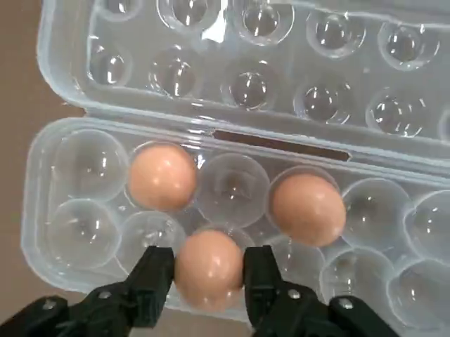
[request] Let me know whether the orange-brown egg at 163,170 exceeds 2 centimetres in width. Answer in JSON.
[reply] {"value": true}
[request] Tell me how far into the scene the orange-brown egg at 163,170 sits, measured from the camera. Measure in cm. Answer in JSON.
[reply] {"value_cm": 15.6}
